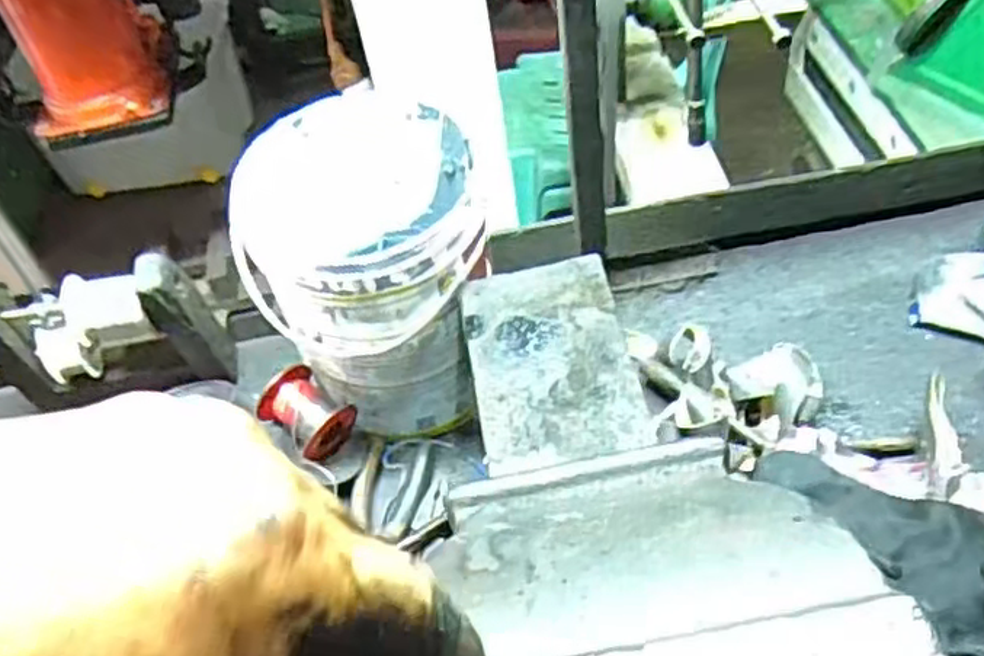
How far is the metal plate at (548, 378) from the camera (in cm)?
55.4
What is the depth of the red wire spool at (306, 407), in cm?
67.7
